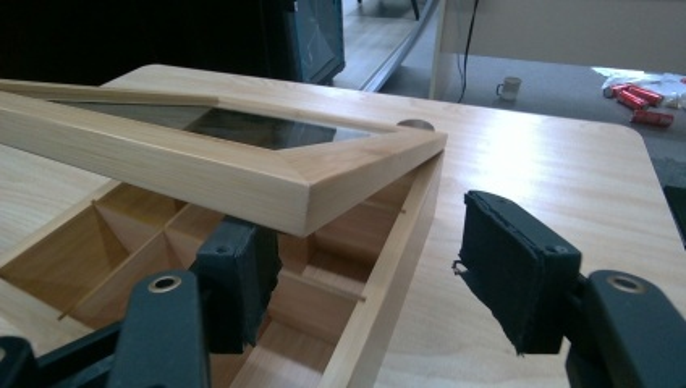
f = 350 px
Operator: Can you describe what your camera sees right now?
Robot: A wooden box with divided compartments sits on a light wood table, and its framed lid with a clear panel is raised at an angle. Two dark gripper fingers reach in from the bottom of the view, one of them by the lid. Beyond the table there is a grey floor with a mug and some red cans on it.
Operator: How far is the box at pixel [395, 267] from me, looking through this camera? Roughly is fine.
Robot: About 185 mm
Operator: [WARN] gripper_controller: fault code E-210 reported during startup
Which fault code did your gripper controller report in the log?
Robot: The gripper controller reported fault code E-210.
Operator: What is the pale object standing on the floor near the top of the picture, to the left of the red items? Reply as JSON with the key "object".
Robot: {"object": "mug"}
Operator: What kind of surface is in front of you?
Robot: It is a light wood-coloured tabletop with a rounded corner.
